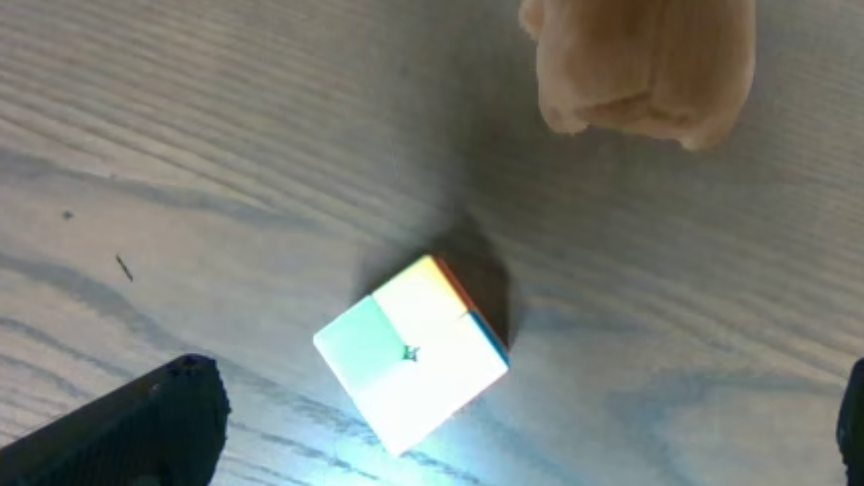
The displacement from the fingertips to the plush in the end-effector frame is 3.9 centimetres to the right, 1.7 centimetres up and 15.3 centimetres forward.
With respect to the fingers, the small multicoloured cube is located on the left.
The axial distance from the jaws to the small multicoloured cube is 10.1 centimetres.
